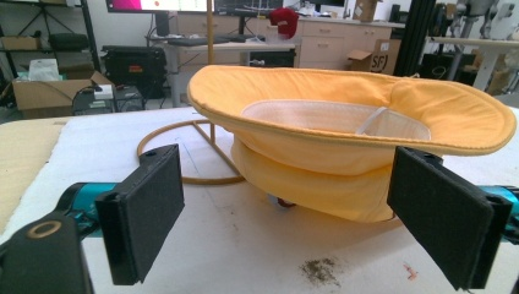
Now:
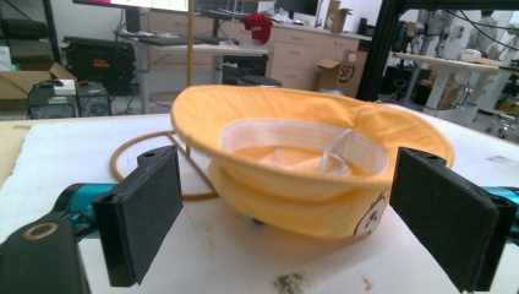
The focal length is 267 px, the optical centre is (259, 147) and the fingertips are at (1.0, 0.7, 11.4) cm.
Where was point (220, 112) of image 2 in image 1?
[242, 91]
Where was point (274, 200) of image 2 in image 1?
[301, 174]
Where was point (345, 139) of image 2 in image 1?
[379, 118]
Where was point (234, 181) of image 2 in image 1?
[255, 156]
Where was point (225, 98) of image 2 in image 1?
[247, 79]
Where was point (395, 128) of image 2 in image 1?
[438, 100]
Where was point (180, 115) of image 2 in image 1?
[197, 90]
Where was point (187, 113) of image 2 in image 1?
[206, 88]
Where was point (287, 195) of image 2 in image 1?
[314, 167]
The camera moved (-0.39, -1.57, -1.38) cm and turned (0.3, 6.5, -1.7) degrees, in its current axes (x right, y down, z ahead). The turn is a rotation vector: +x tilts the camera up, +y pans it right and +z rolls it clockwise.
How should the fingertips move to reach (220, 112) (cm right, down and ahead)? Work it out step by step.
Same point in image 1: (242, 91)
Lens distortion: small
Corrected for the turn = (242, 91) rotated by (-0.3, -6.5, 1.7) degrees = (213, 91)
Parallax in y = 91 - 112 = -21 px
Pixels from centre = 91 - 147 = -56 px
Depth = (focal length × move down - pixels from centre × move ahead) / parallax = (267 × (-1.57) - (-56) × (-1.38)) / (-21) = (-419.19 - 77.28) / (-21) = -496.47 / (-21) = 23.6 cm
Right of the camera = (x - centre x) × depth / focal length = (220 - 259) × 23.6 / 267 = -3.4 cm
Down from the camera = (y - centre y) × depth / focal length = (112 - 147) × 23.6 / 267 = -3.1 cm
Offset = (right, down, depth) - fingertips = (-3.4, -3.1, 23.6) - (1.0, 0.7, 11.4) = (-4.4, -3.8, 12.2) cm
Between the fingers? no
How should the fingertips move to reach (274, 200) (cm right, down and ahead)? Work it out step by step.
Same point in image 1: (301, 174)
Lens distortion: small
Corrected for the turn = (301, 174) rotated by (-0.3, -6.5, 1.7) degrees = (270, 176)
Parallax in y = 176 - 200 = -24 px
Pixels from centre = 176 - 147 = 29 px
Depth = (focal length × move down - pixels from centre × move ahead) / parallax = (267 × (-1.57) - 29 × (-1.38)) / (-24) = (-419.19 - (-40.02)) / (-24) = -379.17 / (-24) = 15.8 cm
Right of the camera = (x - centre x) × depth / focal length = (274 - 259) × 15.8 / 267 = 0.9 cm
Down from the camera = (y - centre y) × depth / focal length = (200 - 147) × 15.8 / 267 = 3.1 cm
Offset = (right, down, depth) - fingertips = (0.9, 3.1, 15.8) - (1.0, 0.7, 11.4) = (-0.1, 2.4, 4.4) cm
Between the fingers? no
